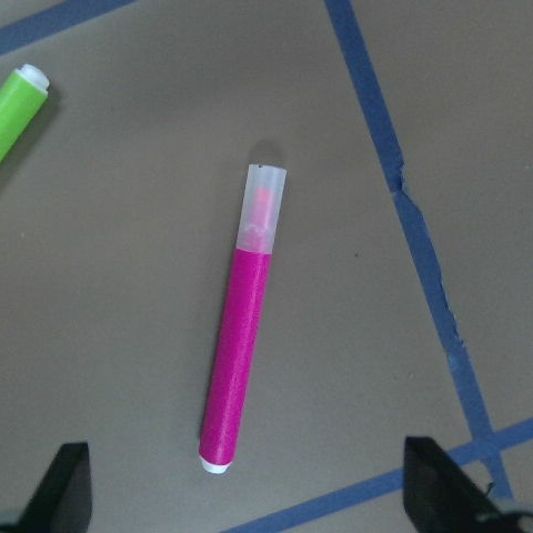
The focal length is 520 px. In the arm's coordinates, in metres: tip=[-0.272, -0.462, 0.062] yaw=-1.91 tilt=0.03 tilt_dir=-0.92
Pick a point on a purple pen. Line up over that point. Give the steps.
Purple pen: pixel (245, 282)
Spot straight below the gripper: (231, 391)
Offset right in the picture ≈ 0.007 m
Offset up in the picture ≈ 0.046 m
Picture right, in the arm's axes = (cos(yaw), sin(yaw)) = (cos(-1.91), sin(-1.91)) = (-0.333, -0.943)
Picture up, in the arm's axes = (-sin(yaw), cos(yaw)) = (0.943, -0.333)
Move = offset right × picture right + offset up × picture up = 0.007 × (-0.333, -0.943) + 0.046 × (0.943, -0.333) = (0.041, -0.022) m
Target = tip + move = (-0.272, -0.462) + (0.041, -0.022) = (-0.231, -0.484) m
Length of the move = √(0.041² + (-0.022)²) = 0.047 m
Lined up before the move (within 0.02 m)? 0.047 ≥ 0.02, so no
